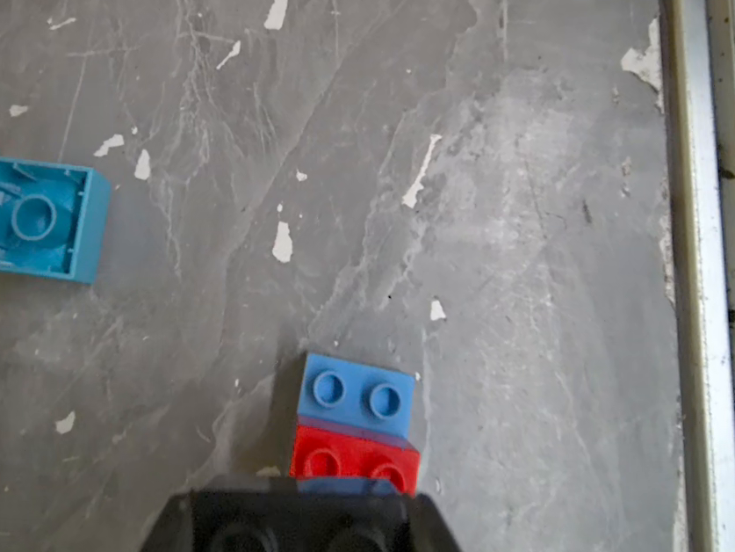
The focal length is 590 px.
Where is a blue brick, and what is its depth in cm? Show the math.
Pixel: (45, 202)
Opposite edges: (33, 274), (47, 164)
Apparent span = √((47 − 33)² + (274 − 164)²) = 111 px
Actual span ≈ 3.1 cm
Distance = focal length × actual span ÷ apparent span = 590 × 3.1 ÷ 111 = 16.5 cm
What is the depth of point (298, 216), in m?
0.196
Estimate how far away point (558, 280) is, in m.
0.192
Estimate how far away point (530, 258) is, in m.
0.193
